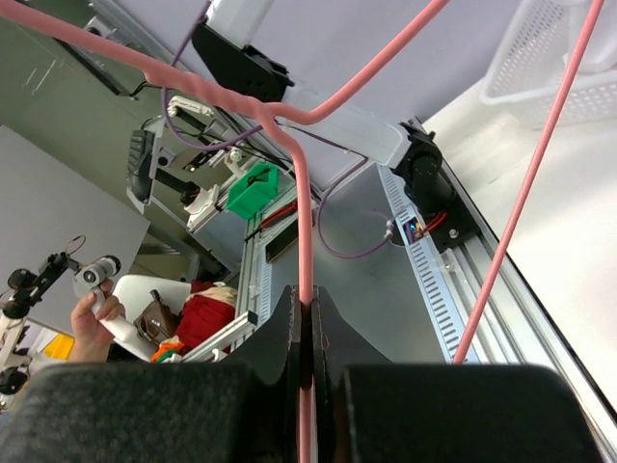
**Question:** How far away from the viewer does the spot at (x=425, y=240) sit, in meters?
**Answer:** The spot at (x=425, y=240) sits about 0.623 m away.

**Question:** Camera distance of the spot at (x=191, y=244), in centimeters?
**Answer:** That's 304.4 cm.

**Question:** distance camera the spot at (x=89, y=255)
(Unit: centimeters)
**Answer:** About 226.8 cm from the camera.

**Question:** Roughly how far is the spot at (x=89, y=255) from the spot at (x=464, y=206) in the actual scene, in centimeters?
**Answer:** Approximately 231.4 cm.

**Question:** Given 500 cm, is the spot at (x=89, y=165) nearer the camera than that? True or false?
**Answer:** true

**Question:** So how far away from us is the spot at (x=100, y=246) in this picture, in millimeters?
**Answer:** Approximately 2381 mm.

